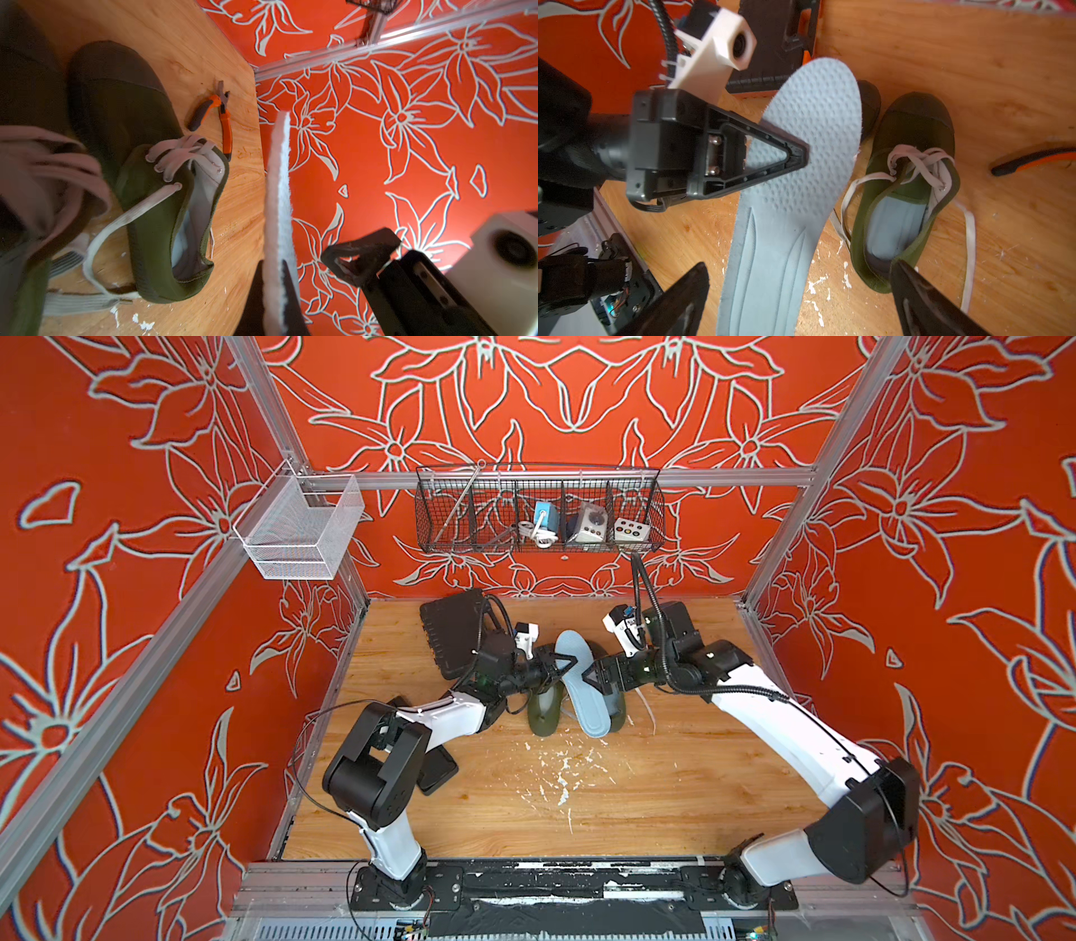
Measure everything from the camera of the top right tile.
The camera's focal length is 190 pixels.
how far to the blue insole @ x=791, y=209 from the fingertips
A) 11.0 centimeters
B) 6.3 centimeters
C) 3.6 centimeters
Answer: B) 6.3 centimeters
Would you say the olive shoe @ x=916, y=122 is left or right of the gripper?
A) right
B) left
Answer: A) right
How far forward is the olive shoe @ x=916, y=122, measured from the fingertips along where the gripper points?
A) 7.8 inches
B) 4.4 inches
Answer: A) 7.8 inches
